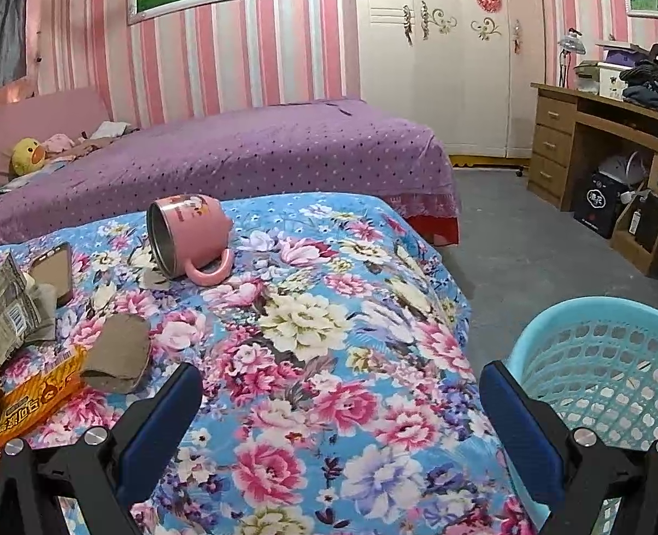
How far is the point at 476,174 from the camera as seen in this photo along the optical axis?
225.7 cm

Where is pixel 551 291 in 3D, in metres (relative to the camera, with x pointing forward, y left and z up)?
(1.053, -0.822, -0.088)

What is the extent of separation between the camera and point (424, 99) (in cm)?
214.4

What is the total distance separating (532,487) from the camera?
0.061m

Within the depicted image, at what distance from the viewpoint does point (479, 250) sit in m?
1.332

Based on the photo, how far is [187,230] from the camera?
0.287 m

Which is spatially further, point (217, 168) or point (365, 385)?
point (217, 168)

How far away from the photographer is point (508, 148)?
2348mm

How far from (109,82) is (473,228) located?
320.1 cm

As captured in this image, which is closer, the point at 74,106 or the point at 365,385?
the point at 365,385

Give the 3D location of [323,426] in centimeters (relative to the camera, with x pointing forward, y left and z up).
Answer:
(16.9, 0.3, -8.6)

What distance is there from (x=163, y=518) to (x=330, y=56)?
3.030 m

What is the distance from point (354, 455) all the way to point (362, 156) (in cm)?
90.7

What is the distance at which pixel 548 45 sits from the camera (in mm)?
1901

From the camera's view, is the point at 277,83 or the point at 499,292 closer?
the point at 499,292

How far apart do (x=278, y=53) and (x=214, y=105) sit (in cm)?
70.3

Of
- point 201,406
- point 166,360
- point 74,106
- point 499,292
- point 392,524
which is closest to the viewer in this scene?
point 392,524

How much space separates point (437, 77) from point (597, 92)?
3.773 feet

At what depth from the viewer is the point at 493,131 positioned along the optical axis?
2.281 metres

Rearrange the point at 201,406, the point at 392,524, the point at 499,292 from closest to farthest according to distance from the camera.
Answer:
the point at 392,524 < the point at 201,406 < the point at 499,292

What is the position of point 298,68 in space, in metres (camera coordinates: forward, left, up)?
(2.496, 0.264, 1.682)

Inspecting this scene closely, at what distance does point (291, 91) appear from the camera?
2595 mm

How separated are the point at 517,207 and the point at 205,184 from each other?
1.667 m
